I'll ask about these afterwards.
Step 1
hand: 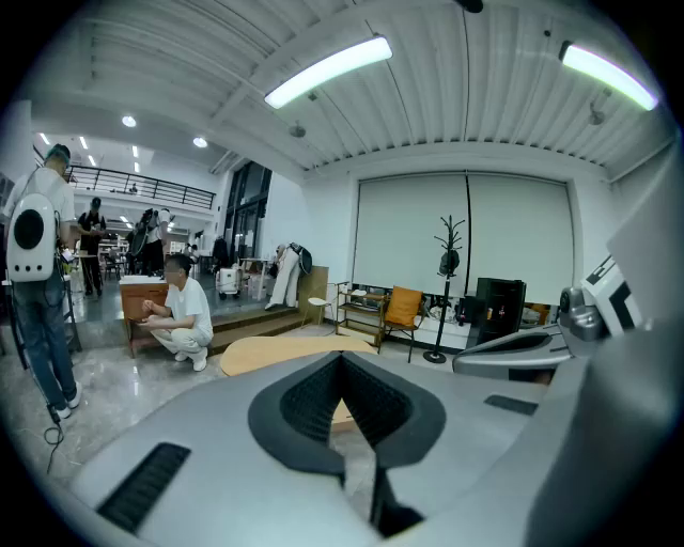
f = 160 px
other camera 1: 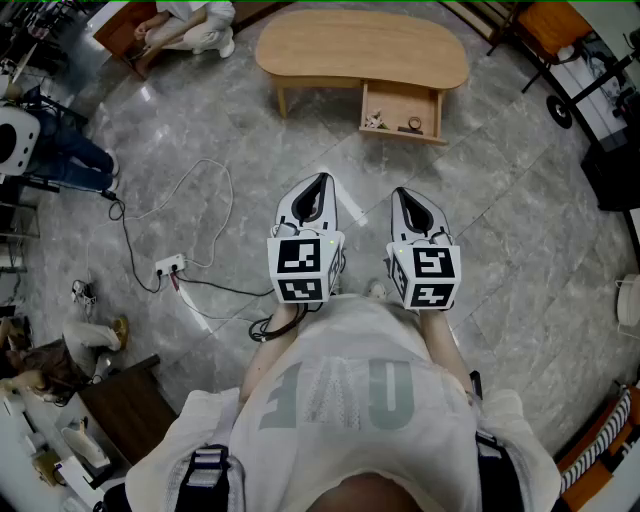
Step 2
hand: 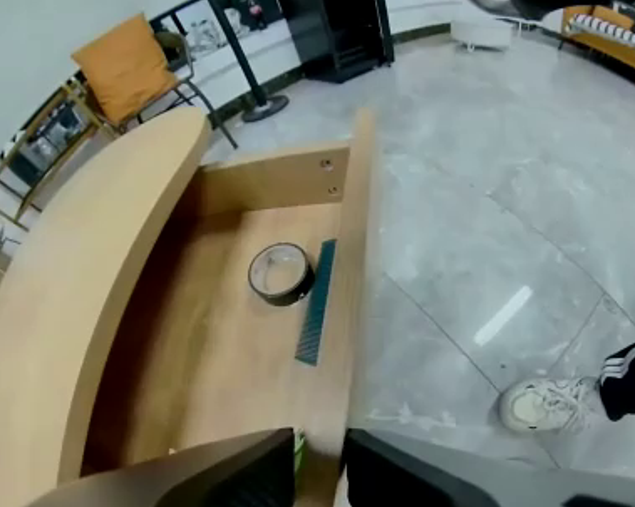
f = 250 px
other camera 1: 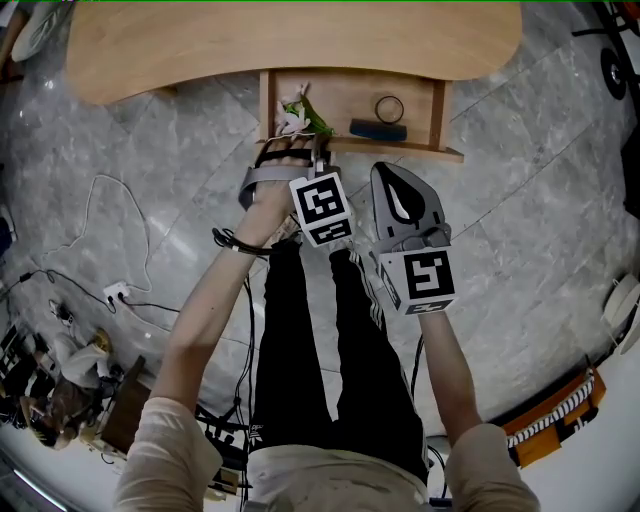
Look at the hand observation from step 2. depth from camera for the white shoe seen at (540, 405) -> Roughly 0.31 m.
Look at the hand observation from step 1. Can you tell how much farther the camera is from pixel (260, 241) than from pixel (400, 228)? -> About 1.72 m.
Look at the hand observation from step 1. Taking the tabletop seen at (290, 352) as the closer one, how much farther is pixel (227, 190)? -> The gap is 3.19 m.
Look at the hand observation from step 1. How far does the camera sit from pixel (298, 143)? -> It's 2.11 m away.
